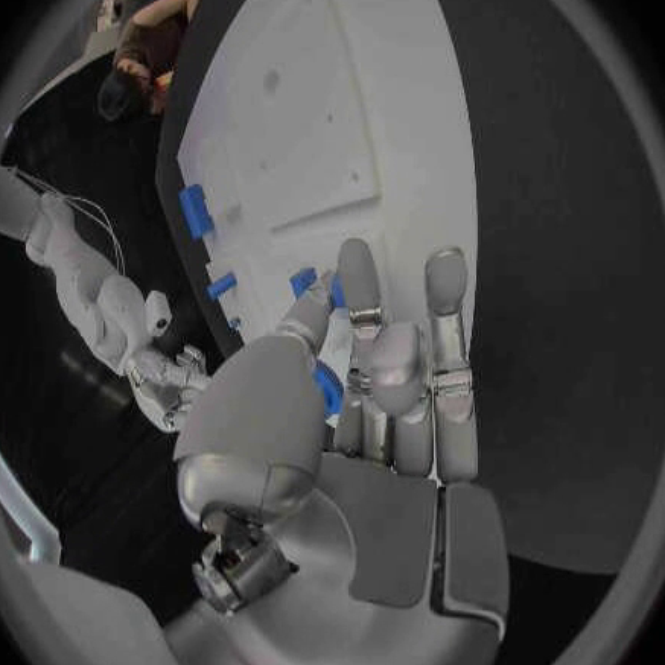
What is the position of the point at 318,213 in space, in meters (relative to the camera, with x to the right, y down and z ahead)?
(-0.010, -0.073, 0.150)

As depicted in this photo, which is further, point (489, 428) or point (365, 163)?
point (489, 428)

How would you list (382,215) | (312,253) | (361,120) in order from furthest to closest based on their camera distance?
(312,253)
(382,215)
(361,120)

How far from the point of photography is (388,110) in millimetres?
91

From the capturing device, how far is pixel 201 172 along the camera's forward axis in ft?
0.673

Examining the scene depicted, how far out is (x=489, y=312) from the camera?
11.3 cm

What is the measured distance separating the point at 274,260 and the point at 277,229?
0.030m

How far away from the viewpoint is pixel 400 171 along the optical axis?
0.349 ft

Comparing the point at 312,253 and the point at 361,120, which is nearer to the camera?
the point at 361,120

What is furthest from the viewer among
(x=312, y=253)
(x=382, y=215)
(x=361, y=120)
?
(x=312, y=253)

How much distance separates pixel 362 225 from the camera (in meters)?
0.137

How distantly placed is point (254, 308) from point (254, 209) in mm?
117

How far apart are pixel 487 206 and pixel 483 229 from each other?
0.036 feet

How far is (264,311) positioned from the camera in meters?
0.259

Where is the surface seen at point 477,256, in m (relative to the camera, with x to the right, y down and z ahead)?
(0.087, -0.037, 0.105)

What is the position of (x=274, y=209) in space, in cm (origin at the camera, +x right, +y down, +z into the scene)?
(-5.0, -8.7, 16.6)

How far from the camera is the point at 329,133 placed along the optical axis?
10.9cm

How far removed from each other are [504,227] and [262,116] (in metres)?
0.179

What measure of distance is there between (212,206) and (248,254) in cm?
8.0

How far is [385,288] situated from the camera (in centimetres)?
14.6

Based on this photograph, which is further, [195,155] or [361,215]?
[195,155]

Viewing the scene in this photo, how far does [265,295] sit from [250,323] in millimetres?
72

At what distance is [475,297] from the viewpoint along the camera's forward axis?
0.380ft
